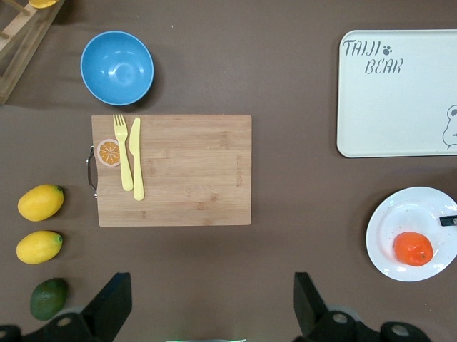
In its own frame, the gripper should go toward the cutting board @ (196, 156) by 6cm left and 6cm up.
The cutting board @ (196, 156) is at a depth of 58cm.
